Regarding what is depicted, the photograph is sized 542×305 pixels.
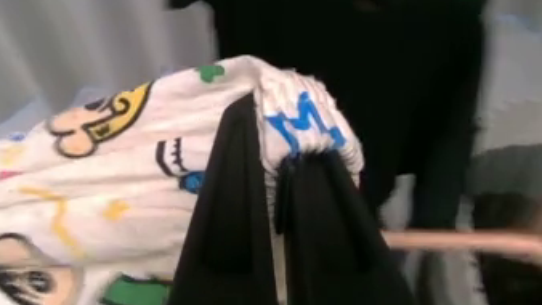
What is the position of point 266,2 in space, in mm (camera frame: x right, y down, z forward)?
(-5, -162, 554)

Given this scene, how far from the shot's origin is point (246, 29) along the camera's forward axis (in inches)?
24.06

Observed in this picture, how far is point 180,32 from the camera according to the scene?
1456 millimetres

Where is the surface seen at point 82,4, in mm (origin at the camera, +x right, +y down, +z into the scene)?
(-504, -396, 1325)

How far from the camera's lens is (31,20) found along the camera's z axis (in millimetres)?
1356

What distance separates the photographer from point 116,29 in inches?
56.34

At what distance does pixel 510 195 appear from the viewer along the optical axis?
1212mm

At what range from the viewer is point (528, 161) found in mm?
1153

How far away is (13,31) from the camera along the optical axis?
1332 millimetres

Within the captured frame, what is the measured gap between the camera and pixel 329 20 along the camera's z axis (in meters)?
0.516

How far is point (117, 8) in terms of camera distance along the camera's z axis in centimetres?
138.1
